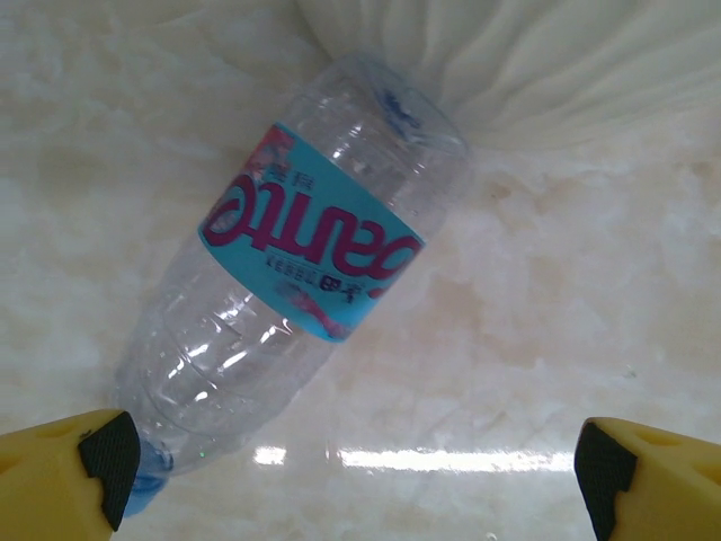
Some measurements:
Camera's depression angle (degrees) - 86 degrees
